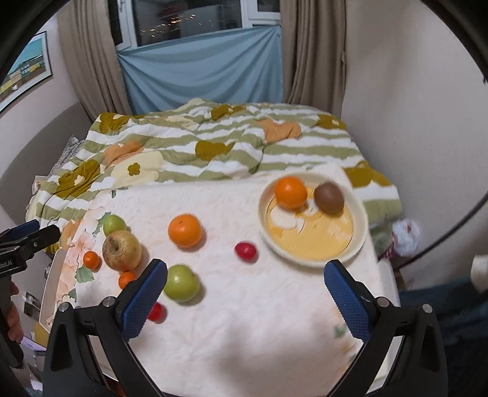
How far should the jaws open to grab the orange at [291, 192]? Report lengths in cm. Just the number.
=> 5.8
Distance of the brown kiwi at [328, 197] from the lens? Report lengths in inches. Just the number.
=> 12.0
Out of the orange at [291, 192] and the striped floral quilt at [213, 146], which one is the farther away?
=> striped floral quilt
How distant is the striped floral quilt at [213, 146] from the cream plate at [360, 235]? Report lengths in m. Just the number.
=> 0.665
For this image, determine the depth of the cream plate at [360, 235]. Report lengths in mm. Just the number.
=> 266
